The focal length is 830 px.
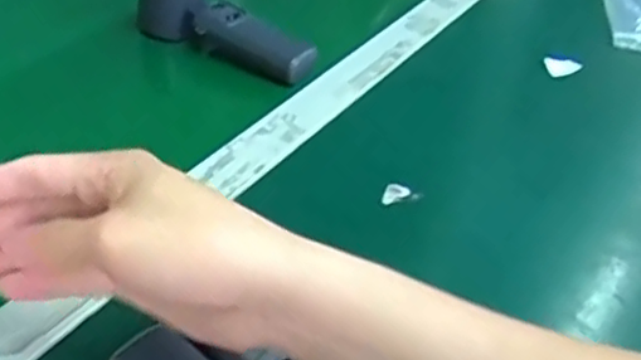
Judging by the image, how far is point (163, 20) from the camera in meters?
0.691

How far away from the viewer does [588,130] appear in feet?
2.095

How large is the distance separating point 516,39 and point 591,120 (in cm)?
12.4

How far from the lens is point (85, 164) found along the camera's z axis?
359 millimetres

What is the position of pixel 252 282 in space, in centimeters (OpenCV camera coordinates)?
(-2.7, 4.1, 32.8)

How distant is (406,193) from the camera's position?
55.6 centimetres

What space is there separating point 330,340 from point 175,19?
0.426m

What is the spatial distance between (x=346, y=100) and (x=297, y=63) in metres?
0.048

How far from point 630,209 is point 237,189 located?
0.265m

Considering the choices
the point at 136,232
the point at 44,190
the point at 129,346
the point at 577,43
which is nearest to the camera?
the point at 136,232

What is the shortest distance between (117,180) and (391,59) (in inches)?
15.46

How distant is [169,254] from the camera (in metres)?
0.323

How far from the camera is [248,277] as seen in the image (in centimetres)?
32.8

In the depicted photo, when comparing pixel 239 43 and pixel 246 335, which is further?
pixel 239 43

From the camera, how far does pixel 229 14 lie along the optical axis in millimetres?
672

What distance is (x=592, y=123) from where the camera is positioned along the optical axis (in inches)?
25.40

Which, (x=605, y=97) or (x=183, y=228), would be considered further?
(x=605, y=97)

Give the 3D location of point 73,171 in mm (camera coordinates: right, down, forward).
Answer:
(-108, -4, 360)

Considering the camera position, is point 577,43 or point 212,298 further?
point 577,43

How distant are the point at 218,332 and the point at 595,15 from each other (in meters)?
0.589

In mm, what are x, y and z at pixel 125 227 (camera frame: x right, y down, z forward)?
(-76, 18, 321)

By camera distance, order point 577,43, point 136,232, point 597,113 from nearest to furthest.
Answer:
point 136,232
point 597,113
point 577,43

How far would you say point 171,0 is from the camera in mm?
679
